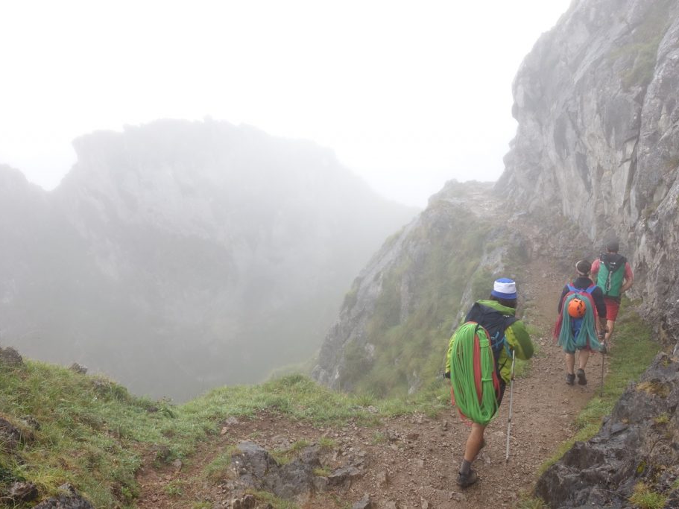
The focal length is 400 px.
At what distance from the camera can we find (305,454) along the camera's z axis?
783cm

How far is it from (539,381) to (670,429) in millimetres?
6435

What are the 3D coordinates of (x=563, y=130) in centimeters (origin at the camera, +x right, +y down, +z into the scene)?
(1481, -819, 2595)

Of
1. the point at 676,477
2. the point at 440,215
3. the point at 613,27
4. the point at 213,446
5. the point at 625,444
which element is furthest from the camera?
the point at 440,215

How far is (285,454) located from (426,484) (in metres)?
2.83

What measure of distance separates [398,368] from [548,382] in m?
14.5

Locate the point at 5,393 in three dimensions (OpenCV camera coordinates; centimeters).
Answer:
(-591, 248, 721)

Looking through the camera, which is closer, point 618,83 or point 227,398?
point 227,398

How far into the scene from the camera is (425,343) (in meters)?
24.7

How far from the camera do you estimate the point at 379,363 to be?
90.2ft

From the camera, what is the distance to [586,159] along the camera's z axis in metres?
22.4

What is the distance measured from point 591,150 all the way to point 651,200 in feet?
29.3

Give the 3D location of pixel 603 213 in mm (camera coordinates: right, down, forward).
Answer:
(13115, -2026, 19504)

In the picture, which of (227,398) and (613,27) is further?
(613,27)

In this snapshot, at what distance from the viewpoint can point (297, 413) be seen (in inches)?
396

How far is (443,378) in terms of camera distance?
14.3 metres

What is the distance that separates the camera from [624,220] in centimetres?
1671

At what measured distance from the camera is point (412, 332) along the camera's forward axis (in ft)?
90.3

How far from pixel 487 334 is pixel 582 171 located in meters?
21.9

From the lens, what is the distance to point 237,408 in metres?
10.1

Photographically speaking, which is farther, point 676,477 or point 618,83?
point 618,83

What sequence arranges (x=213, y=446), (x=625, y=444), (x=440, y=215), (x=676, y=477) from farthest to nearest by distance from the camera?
(x=440, y=215) > (x=213, y=446) > (x=625, y=444) > (x=676, y=477)

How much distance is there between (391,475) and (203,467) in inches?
142
